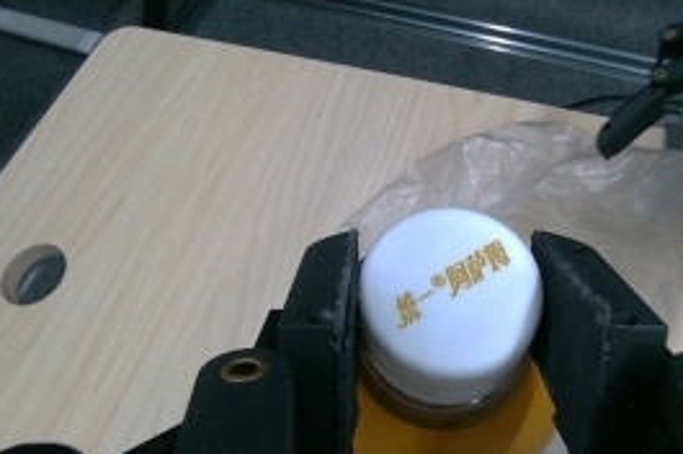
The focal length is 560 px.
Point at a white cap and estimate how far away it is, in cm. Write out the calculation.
Location: (447, 277)
Edge pixels: (451, 210), (451, 403)
Apparent size = 403 - 210 = 193 px
Actual size ≈ 3.2 cm
Distance = focal length × actual size / apparent size = 560 × 3.2 / 193 = 9.3 cm
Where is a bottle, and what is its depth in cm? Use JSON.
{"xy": [454, 403], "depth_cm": 9.1}
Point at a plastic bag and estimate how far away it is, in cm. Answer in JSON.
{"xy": [524, 171], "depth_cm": 35.0}
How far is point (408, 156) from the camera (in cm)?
43.8
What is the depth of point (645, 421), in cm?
7.6
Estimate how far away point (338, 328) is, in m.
0.076
